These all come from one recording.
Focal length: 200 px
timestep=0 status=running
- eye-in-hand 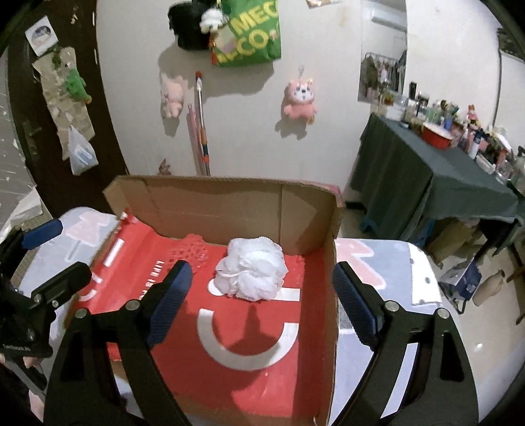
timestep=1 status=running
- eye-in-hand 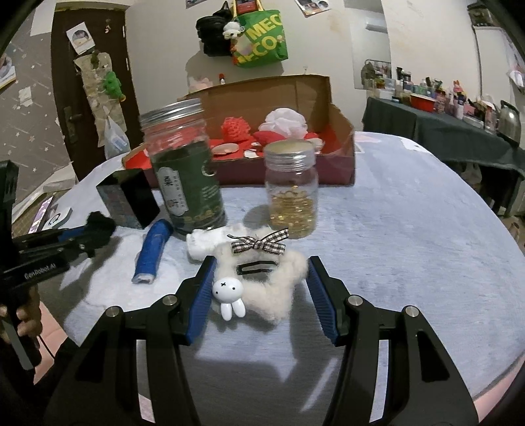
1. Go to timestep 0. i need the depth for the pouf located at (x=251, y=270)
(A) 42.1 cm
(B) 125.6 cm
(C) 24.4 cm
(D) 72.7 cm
C
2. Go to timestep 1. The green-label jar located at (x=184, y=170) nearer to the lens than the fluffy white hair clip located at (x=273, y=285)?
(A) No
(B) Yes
A
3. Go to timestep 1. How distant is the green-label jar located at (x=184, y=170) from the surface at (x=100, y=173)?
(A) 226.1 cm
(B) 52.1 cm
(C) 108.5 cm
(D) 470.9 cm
B
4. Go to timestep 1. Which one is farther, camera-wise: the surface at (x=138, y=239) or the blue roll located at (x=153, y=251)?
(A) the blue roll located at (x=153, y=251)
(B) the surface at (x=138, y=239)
B
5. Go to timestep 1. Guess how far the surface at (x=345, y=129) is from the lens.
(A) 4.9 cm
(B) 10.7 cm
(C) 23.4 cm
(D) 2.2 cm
C
